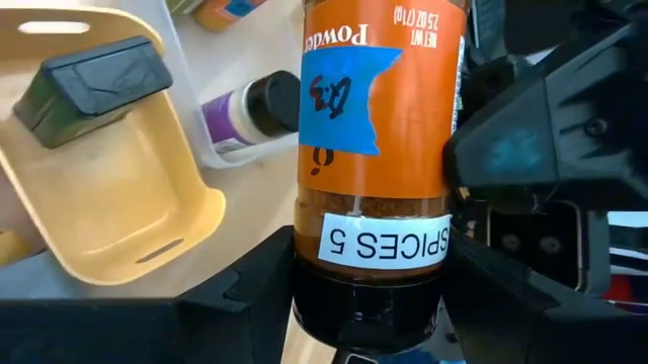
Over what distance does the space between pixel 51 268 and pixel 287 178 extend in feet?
0.752

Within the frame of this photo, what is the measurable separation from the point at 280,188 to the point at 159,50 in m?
0.187

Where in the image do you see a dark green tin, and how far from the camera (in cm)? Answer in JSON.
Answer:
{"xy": [91, 75], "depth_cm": 16.3}

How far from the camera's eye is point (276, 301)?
0.079 metres

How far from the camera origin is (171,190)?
0.866 feet

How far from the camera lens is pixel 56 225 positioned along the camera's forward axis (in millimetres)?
208

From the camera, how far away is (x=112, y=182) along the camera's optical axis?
23.7cm

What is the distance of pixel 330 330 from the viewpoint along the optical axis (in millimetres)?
81

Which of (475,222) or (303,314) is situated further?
(475,222)

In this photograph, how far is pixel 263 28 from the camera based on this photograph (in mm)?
372

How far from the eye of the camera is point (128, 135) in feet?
0.814

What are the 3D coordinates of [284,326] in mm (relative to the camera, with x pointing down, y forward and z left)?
(38, 88, 12)

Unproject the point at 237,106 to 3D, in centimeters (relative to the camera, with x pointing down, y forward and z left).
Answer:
(-5.6, 23.1, 6.3)

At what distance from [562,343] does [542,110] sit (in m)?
0.059

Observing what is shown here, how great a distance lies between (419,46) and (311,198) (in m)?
0.043

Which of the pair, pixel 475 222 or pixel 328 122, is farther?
pixel 475 222

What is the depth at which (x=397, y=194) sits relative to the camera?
75mm

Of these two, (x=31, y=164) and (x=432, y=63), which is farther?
(x=31, y=164)
